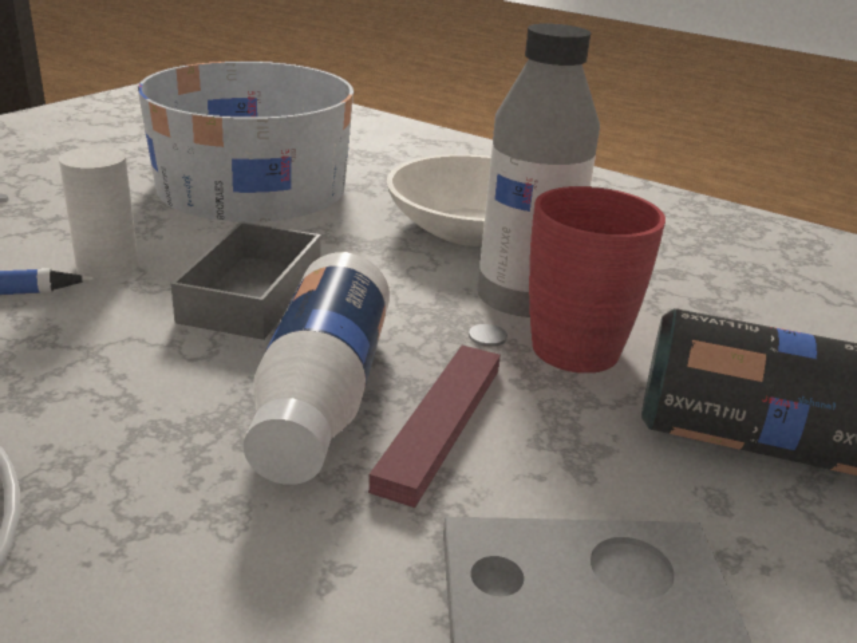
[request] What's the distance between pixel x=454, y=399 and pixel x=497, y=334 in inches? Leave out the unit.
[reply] 2.9
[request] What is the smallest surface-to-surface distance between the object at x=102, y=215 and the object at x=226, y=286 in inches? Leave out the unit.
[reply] 1.9
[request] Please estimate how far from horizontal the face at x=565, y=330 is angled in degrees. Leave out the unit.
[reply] 82
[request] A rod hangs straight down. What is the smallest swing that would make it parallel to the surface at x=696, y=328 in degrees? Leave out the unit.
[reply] 77
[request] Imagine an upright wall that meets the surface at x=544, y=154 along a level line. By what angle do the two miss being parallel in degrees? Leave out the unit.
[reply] 0
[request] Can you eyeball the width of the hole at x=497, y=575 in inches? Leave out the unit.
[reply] 0.7
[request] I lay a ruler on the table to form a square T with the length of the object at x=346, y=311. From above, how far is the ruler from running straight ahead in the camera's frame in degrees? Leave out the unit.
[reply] 84
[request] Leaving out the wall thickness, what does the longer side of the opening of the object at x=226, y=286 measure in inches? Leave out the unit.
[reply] 3.0
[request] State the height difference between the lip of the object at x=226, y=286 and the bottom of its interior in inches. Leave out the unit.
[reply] 0.8
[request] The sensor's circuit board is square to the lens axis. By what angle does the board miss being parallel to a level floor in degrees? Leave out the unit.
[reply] 60
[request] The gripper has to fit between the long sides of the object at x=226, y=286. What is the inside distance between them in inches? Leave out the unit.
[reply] 1.7
